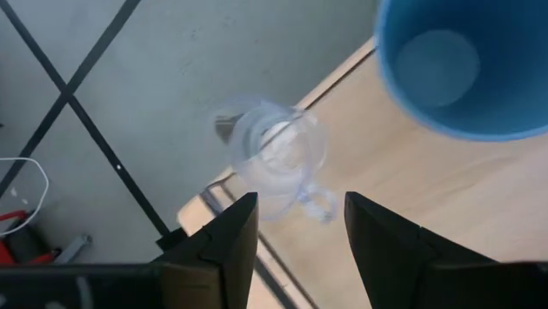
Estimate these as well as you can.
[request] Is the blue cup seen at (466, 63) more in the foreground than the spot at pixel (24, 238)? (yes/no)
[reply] yes
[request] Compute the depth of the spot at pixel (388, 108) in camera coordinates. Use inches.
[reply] about 7.9 inches
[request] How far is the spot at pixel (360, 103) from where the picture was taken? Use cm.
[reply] about 20.7 centimeters
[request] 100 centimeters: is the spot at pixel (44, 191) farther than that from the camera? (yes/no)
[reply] yes
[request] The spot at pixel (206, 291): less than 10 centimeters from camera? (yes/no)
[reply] yes
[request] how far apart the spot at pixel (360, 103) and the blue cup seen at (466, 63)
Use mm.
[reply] about 72 millimeters
